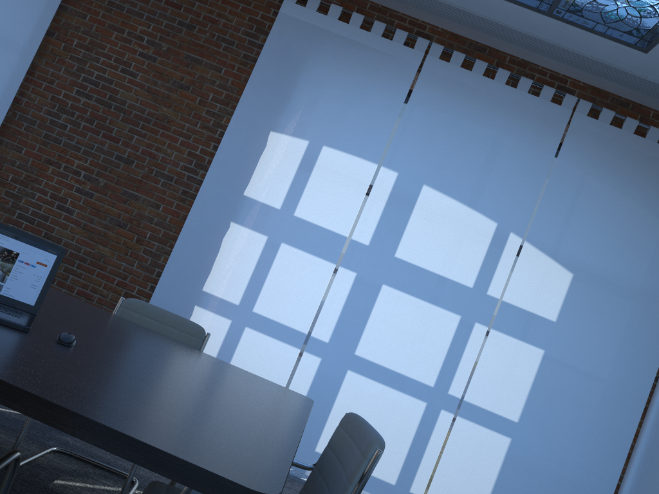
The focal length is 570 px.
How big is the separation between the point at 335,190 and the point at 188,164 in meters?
1.29

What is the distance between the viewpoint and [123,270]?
15.8 feet

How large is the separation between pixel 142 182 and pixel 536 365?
3.63 meters

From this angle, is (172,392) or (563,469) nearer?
(172,392)

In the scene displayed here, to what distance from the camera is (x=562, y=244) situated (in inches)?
186

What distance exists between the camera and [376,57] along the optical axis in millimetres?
4905

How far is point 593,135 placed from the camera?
4.80 metres

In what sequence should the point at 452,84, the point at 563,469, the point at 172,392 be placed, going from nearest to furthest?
the point at 172,392 → the point at 563,469 → the point at 452,84

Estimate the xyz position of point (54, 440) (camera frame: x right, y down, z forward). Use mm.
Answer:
(-1565, 974, 3245)

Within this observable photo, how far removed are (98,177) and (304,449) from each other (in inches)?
114

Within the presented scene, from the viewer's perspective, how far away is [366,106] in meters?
4.86

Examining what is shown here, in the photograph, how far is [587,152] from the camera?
4.79 metres

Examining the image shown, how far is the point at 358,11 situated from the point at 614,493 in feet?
15.1

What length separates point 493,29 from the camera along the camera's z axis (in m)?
4.73

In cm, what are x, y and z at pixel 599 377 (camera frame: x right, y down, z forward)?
(217, 87, 459)

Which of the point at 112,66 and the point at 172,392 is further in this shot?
the point at 112,66

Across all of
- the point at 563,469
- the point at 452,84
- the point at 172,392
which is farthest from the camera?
the point at 452,84

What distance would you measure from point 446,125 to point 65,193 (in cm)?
332

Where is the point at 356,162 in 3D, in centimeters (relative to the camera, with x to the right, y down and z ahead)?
(23, -91, 481)

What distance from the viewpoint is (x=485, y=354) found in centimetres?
463

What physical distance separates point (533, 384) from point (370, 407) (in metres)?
1.33

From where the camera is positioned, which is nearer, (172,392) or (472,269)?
(172,392)

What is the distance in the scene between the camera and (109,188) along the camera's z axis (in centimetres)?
491
